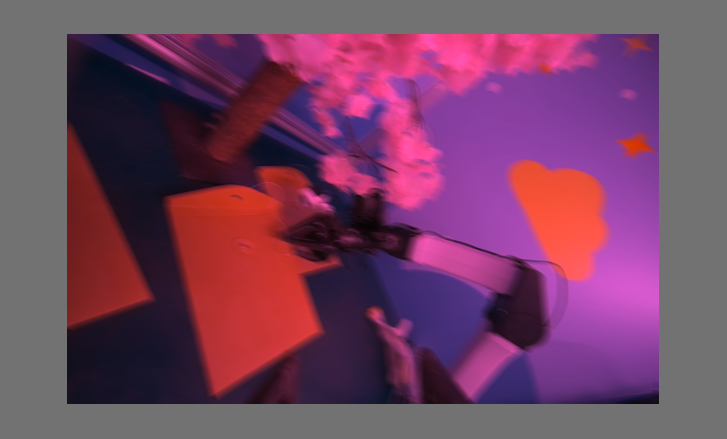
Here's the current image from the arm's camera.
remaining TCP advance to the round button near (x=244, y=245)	24.3 cm.
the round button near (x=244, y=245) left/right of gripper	Left.
